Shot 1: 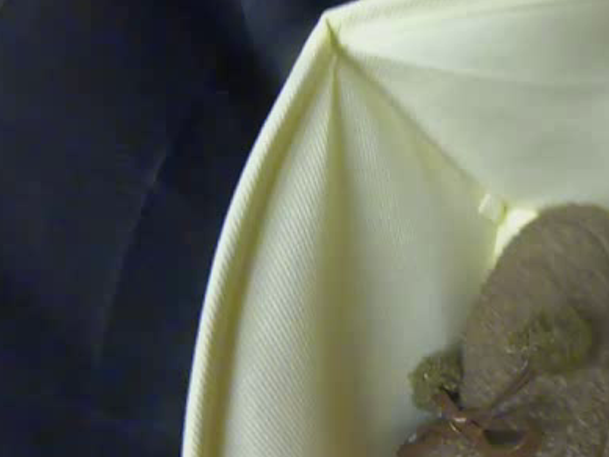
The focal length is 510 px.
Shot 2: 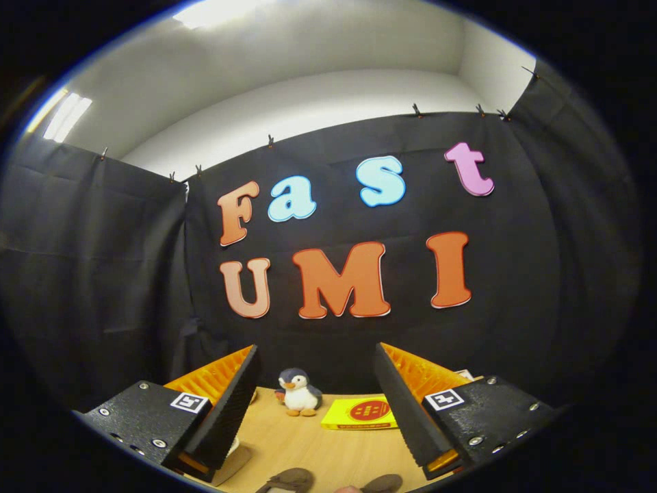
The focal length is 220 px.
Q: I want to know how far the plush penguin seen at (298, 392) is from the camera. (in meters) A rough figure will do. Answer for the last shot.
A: Approximately 0.63 meters
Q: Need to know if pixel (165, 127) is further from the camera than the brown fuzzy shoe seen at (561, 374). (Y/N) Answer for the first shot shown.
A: Y
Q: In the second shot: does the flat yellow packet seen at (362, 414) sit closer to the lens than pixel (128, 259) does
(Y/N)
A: Y
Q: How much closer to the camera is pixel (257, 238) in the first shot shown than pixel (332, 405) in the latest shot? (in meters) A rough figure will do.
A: 0.47 meters
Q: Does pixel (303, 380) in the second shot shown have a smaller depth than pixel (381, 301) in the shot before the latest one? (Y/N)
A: N
